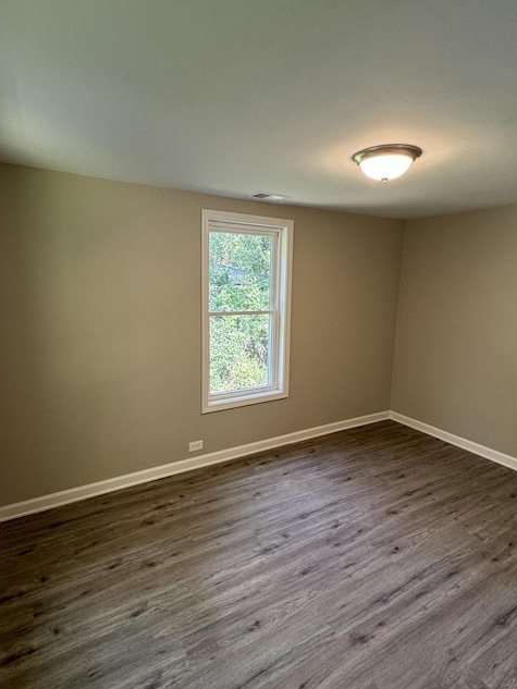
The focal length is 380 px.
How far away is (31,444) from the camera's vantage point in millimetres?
2630

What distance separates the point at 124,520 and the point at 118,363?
1.12 m

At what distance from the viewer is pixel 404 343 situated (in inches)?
177

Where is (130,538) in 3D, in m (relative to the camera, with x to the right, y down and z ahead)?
(-0.84, 1.26, 2.47)

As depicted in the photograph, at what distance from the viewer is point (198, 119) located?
1.60m

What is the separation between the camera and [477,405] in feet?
12.4

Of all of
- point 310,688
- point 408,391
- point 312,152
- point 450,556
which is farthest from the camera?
point 408,391

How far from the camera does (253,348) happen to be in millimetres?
3684

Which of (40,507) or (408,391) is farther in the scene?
(408,391)

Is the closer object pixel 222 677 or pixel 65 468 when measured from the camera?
pixel 222 677

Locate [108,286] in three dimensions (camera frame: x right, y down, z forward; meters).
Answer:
(-1.11, -0.43, 2.77)

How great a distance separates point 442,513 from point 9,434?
3.10m

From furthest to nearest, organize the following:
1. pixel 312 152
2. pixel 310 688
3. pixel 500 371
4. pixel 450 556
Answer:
pixel 500 371
pixel 450 556
pixel 312 152
pixel 310 688

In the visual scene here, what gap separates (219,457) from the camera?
11.5 ft

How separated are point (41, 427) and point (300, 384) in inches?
92.2

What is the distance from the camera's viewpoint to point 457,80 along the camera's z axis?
128 cm

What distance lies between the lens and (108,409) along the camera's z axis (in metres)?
2.89

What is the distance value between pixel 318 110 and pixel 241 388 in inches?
101

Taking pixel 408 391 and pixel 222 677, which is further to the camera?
pixel 408 391

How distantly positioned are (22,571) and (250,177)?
2774 mm

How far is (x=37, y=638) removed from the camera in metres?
1.78

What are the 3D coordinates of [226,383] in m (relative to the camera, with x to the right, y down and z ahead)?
(-0.30, 0.36, 3.57)

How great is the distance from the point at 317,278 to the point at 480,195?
1506mm
